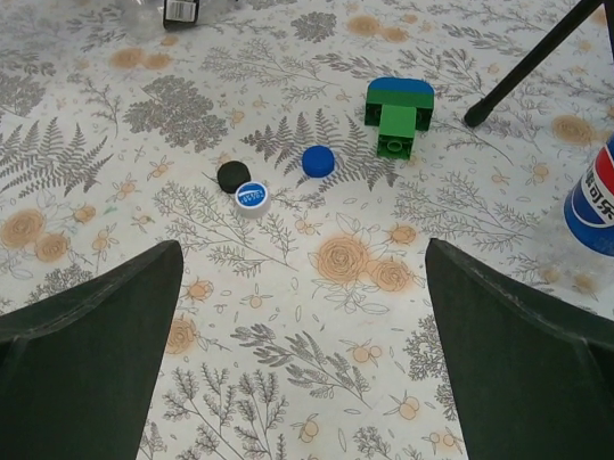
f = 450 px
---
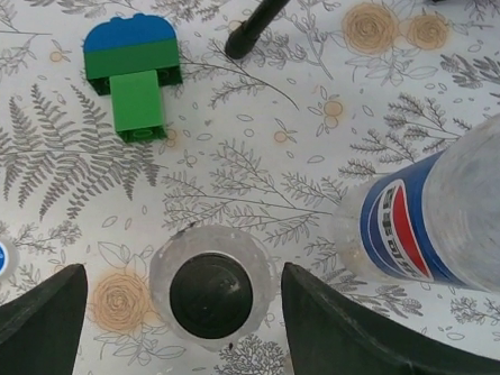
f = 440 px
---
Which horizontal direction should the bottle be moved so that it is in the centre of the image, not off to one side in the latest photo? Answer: left
